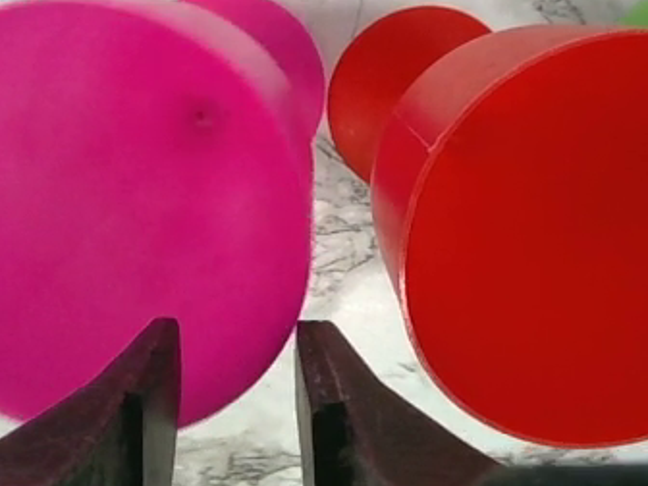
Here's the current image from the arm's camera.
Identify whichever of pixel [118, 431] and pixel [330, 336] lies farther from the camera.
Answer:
Pixel [330, 336]
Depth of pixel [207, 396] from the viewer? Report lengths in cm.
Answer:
~14.7cm
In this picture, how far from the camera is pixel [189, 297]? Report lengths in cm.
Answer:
~14.6cm
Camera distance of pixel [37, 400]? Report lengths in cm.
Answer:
~13.6cm
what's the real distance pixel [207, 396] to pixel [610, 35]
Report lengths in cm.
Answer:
~9.7cm
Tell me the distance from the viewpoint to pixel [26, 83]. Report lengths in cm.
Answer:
~12.6cm
